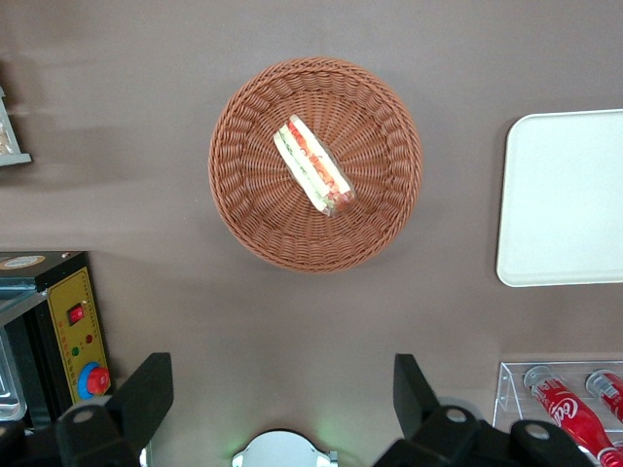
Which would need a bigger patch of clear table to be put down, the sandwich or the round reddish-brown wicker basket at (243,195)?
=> The round reddish-brown wicker basket
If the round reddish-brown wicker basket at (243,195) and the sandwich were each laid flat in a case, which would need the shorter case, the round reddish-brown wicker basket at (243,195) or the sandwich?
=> The sandwich
